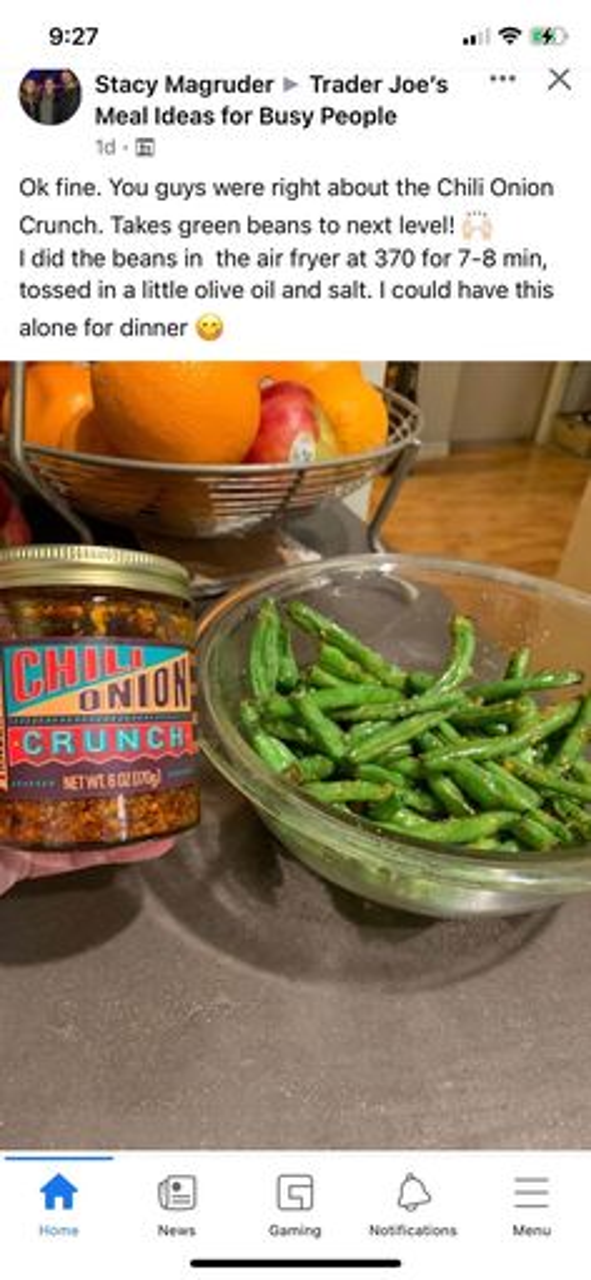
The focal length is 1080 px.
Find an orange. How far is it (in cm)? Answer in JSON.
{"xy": [179, 409], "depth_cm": 55.6}
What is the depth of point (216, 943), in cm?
47.5
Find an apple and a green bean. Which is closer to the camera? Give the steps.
Apple: at (289, 427), depth ≈ 62.6 cm
Green bean: at (504, 742), depth ≈ 49.8 cm
Compare the depths: 49.8 < 62.6
Answer: green bean
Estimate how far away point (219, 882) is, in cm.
50.1
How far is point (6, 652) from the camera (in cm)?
41.1
